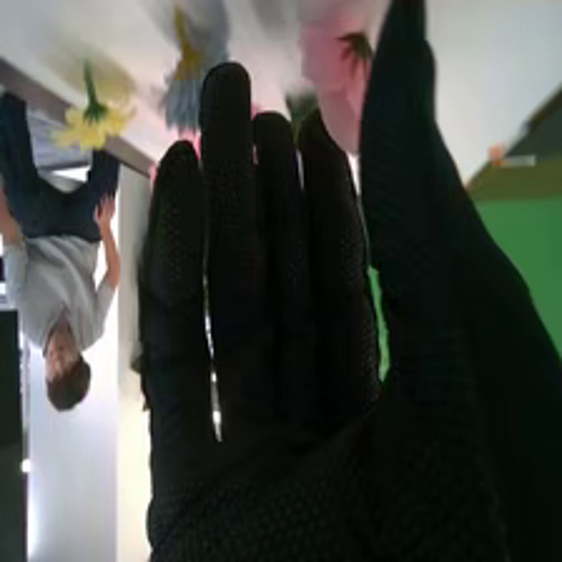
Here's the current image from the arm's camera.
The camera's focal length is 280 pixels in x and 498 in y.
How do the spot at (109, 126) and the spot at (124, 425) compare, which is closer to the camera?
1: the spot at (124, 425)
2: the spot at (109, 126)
2: the spot at (109, 126)

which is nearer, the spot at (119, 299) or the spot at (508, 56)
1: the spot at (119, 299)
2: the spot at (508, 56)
2: the spot at (508, 56)

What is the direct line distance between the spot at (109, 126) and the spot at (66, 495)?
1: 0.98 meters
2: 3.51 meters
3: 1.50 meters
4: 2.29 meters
2: 3.51 meters

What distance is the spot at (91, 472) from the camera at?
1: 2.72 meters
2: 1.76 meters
1: 2.72 meters

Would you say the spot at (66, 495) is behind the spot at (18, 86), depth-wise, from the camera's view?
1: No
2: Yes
2: Yes

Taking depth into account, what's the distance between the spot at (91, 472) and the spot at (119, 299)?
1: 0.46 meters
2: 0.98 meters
2: 0.98 meters

